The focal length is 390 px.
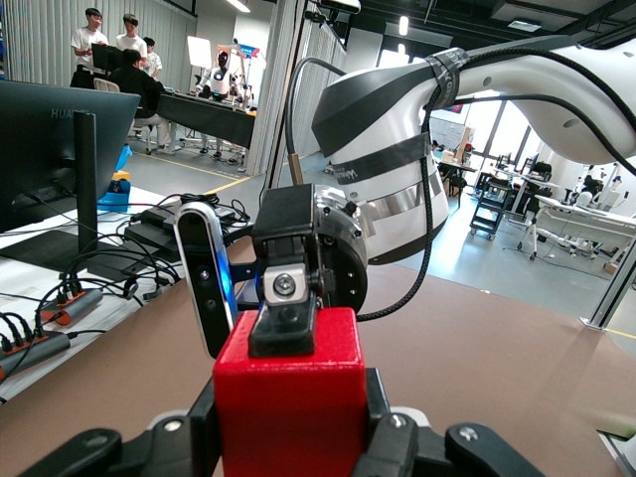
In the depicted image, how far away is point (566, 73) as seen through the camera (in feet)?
1.184

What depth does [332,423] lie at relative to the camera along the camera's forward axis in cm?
12.9

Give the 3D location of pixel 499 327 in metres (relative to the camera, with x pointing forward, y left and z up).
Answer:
(1.107, -0.515, -0.244)

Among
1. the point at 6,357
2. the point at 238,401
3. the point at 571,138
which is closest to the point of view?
the point at 238,401

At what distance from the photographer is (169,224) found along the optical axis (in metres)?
1.101

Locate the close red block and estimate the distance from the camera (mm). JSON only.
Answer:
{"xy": [291, 397], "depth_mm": 128}

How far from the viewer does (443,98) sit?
360 mm

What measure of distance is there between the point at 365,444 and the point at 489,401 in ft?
2.472

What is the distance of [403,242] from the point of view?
1.194ft

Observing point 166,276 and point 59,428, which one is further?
point 166,276

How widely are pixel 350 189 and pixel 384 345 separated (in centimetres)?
59.7

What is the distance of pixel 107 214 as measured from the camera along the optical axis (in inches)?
48.46

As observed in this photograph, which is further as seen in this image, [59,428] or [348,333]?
[59,428]

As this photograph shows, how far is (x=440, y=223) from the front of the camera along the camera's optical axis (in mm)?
373

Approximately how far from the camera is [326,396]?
0.418 ft

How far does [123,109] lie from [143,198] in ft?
1.439

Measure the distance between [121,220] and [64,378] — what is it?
0.725 m

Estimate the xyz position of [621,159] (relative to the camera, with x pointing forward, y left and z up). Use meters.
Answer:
(0.379, -0.298, 0.083)
